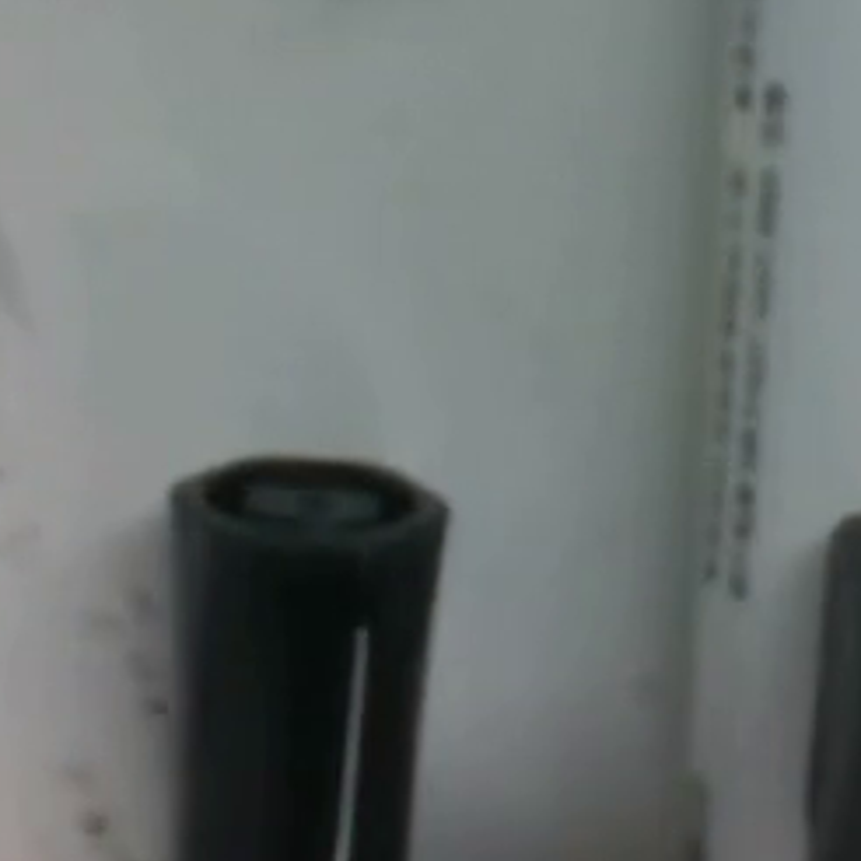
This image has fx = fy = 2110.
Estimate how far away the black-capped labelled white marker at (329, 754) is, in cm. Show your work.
Real size ≈ 1.4 cm
Endpoints: (176, 754), (414, 754)
Apparent size = 414 - 176 = 238 px
Distance from the camera = focal length · real size / apparent size = 2110 · 1.4 / 238 = 12.4 cm
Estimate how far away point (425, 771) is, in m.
0.136
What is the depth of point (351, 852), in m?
0.127
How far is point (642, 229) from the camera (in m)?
0.129
